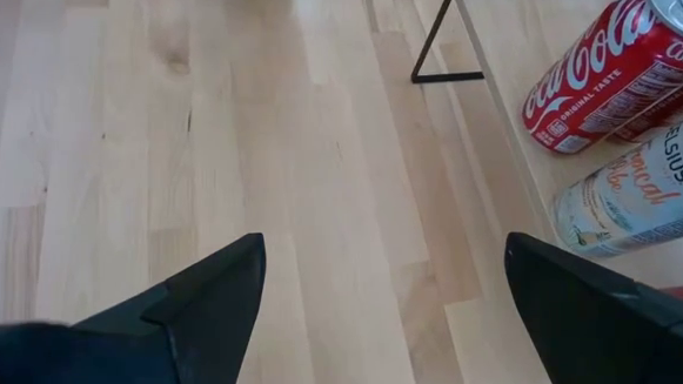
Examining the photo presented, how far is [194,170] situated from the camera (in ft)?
1.352

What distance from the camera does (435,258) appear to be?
1.344 feet

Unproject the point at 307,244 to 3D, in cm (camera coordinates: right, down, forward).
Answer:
(-3.5, 5.5, 39.7)

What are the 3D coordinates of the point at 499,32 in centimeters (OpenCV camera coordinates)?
(14.5, -14.7, 34.7)

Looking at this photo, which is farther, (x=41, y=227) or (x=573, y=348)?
(x=41, y=227)

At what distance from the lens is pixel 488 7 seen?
0.358 m

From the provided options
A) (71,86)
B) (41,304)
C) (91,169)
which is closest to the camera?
(41,304)

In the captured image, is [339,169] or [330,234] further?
[339,169]

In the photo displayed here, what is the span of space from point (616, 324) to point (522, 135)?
26.7 centimetres

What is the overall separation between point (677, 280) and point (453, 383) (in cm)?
20.5

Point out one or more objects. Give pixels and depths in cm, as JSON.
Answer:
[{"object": "red cola can", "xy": [616, 69], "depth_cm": 22.1}, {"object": "pale can", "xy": [645, 193], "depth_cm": 20.5}]

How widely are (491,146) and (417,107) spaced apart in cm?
10.5

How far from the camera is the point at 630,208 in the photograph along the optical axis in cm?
21.5

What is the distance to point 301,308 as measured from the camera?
372mm

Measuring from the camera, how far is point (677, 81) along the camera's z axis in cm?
21.2

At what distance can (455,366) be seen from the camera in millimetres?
369

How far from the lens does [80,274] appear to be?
0.359 meters

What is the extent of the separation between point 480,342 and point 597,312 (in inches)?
13.67
